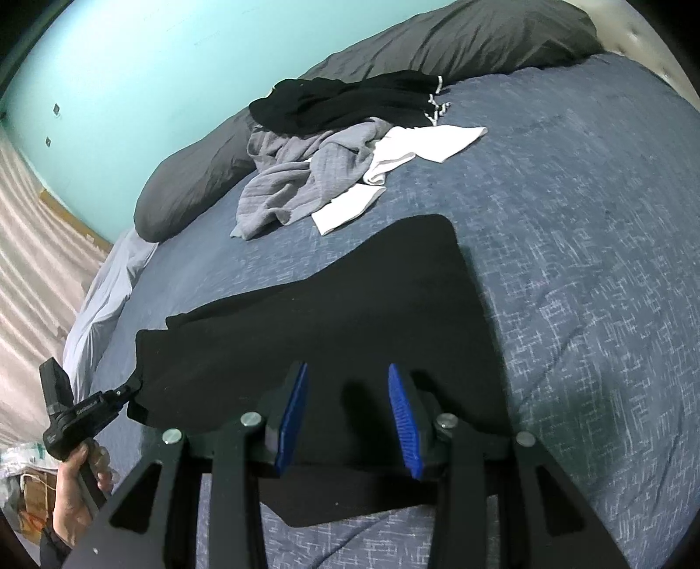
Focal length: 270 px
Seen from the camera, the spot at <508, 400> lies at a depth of 0.148 metres.
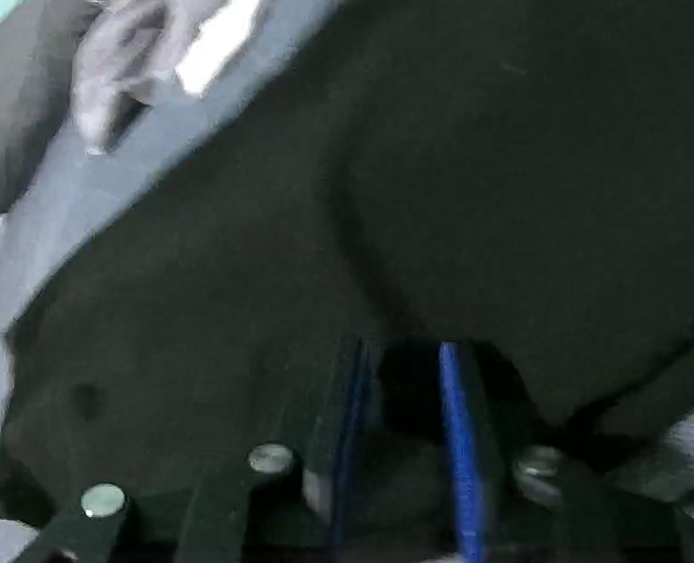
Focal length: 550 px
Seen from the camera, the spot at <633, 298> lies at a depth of 0.095 metres.
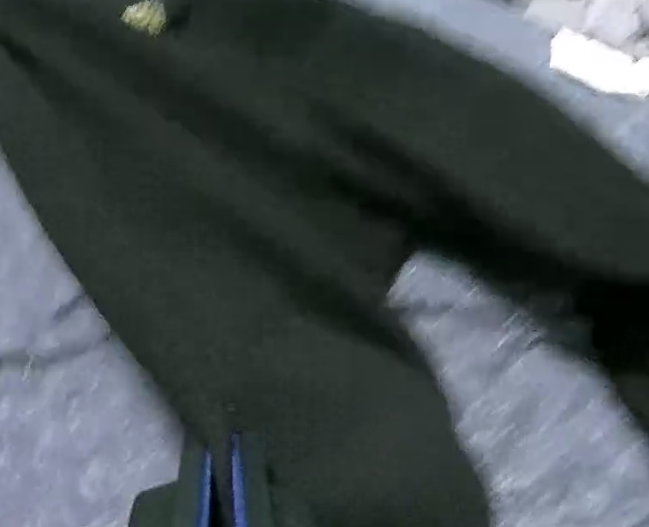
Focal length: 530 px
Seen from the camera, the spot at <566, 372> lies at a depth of 0.284 metres.
